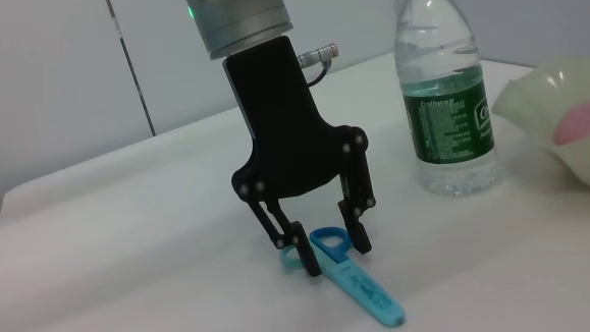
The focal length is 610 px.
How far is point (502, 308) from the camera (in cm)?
33.4
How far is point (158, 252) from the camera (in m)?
0.50
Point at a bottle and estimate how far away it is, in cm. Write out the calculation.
Pixel: (447, 89)
Edge pixels: (401, 84), (481, 67)
Size in pixels = √((481 − 401)² + (84 − 67)²) = 82 px
True size ≈ 5.7 cm
Distance from the camera = focal length × true size / size in pixels = 610 × 5.7 / 82 = 42.4 cm
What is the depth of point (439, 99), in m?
0.44
